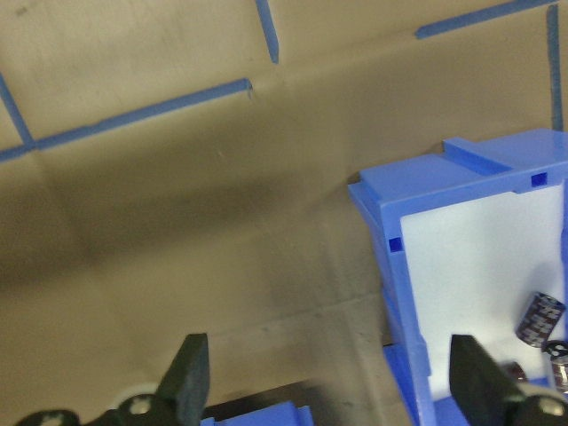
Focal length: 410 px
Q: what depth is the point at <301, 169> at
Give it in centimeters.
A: It's 39.2 cm away.
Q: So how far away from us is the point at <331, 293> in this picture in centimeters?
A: Depth: 43.5 cm.
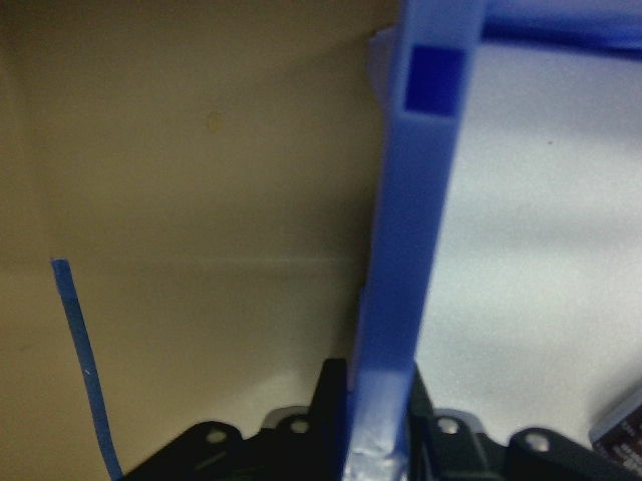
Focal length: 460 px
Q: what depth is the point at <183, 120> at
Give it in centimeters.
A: It's 21.5 cm away.
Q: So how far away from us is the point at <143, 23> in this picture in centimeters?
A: Depth: 20.0 cm.
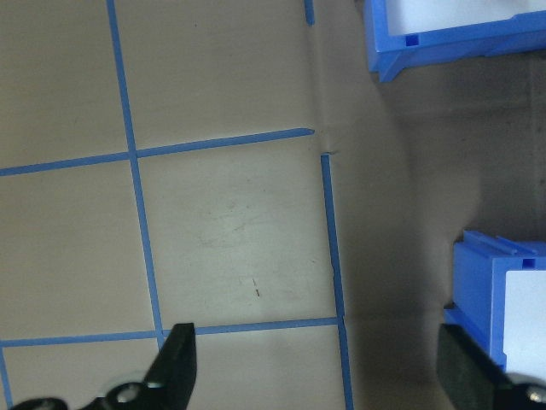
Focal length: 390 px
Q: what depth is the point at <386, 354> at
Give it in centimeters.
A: It's 49.6 cm away.
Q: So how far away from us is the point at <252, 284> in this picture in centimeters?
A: Depth: 50.7 cm.
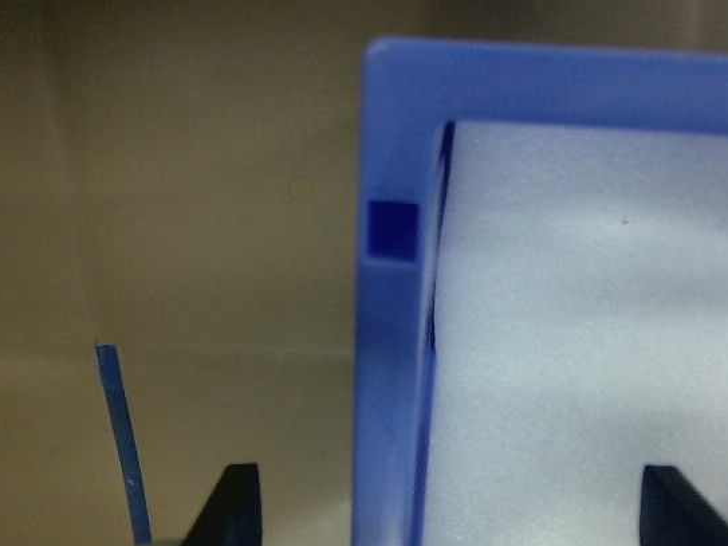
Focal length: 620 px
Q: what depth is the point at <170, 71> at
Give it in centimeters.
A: It's 24.0 cm away.
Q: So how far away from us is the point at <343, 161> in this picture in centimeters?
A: Depth: 24.1 cm.
